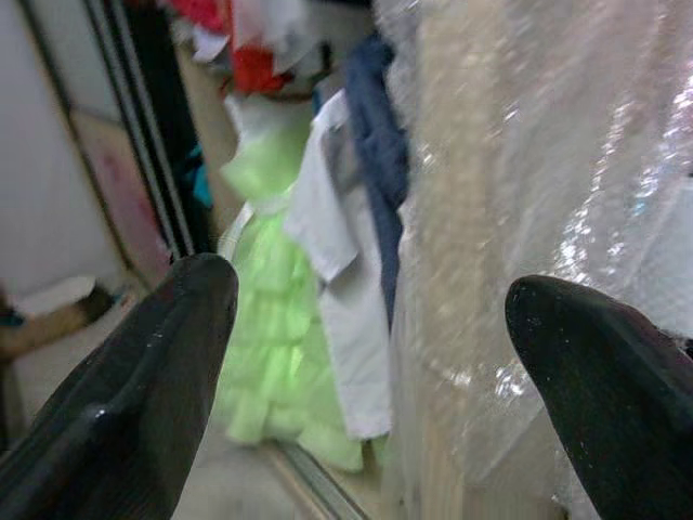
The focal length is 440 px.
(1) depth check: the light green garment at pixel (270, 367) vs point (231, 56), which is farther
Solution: The light green garment at pixel (270, 367).
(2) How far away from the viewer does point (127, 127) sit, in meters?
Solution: 0.867 meters.
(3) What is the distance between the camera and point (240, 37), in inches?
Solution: 20.3 inches.
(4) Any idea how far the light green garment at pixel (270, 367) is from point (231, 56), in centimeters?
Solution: 50.0 centimeters.
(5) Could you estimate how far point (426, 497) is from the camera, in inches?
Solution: 15.4 inches.
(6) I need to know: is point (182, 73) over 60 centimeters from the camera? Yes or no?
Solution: Yes.
